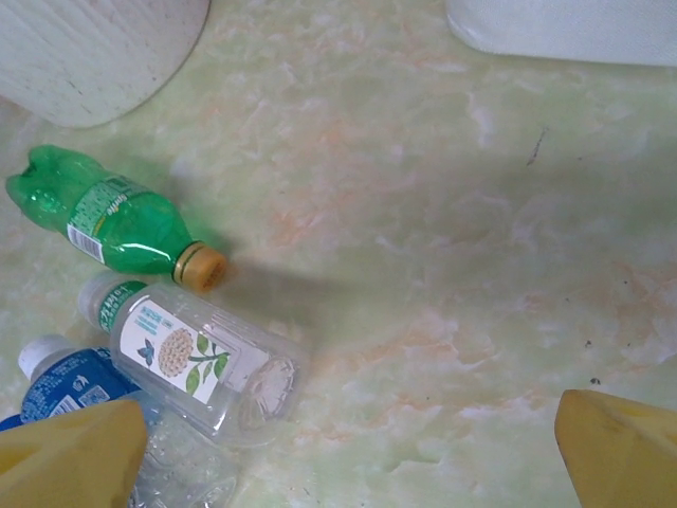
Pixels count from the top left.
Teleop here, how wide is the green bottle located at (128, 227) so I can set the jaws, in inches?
about 2.2 in

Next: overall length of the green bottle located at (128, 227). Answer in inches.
about 6.2 in

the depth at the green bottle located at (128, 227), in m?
about 0.262 m

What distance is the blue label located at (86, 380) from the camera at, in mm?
about 230 mm

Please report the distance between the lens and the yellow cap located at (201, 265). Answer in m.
about 0.261 m

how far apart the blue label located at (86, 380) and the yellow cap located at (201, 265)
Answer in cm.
about 9.0 cm

